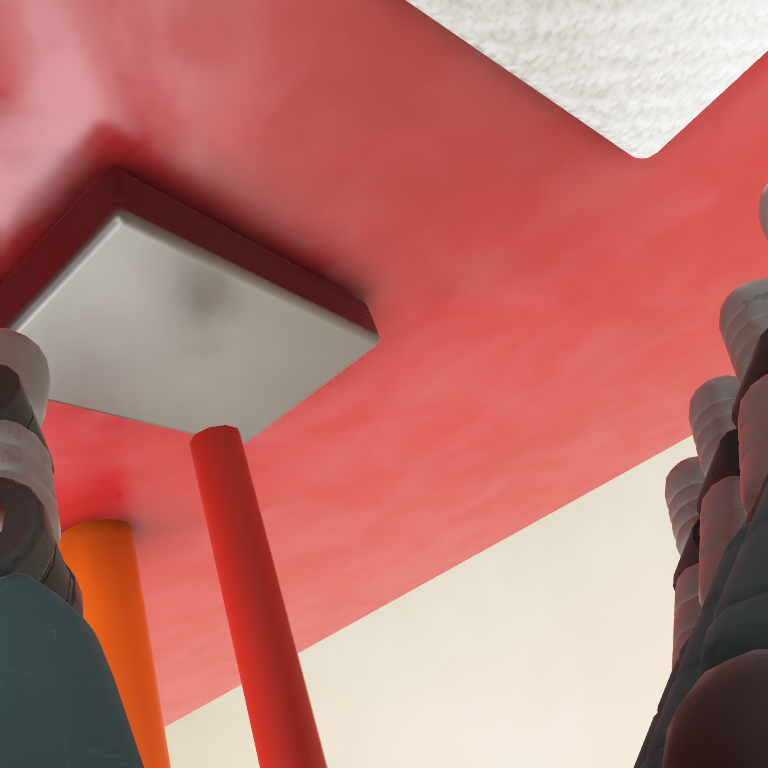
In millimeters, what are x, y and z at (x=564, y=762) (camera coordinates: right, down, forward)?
(166, 348, 654)

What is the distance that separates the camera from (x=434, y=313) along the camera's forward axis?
26.1 cm

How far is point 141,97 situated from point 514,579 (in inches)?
25.78

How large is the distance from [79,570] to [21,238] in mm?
169

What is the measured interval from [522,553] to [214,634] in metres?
0.343

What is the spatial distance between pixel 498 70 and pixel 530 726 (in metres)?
0.655

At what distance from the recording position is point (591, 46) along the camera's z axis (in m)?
0.168

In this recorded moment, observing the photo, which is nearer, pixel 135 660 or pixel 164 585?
pixel 135 660

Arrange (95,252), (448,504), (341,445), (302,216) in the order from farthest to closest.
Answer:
(448,504) > (341,445) > (302,216) > (95,252)

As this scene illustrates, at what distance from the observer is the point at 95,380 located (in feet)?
0.656

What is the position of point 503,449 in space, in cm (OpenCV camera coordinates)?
(6.6, 3.6, 39.4)

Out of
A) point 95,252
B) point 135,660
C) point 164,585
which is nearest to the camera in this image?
point 95,252

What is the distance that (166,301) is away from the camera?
0.183 m

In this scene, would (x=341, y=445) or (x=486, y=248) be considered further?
(x=341, y=445)

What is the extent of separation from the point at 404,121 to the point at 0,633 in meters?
0.148

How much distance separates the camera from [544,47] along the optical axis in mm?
163

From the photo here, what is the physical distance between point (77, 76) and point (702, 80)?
155 mm

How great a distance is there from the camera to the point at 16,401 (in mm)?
120

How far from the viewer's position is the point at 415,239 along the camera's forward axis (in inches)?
8.77

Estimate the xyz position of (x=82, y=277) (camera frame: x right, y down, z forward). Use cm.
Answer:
(-7.1, -2.5, 16.7)

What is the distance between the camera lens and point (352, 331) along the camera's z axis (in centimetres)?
22.2

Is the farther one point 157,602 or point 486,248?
point 157,602

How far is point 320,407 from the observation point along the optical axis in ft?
0.951
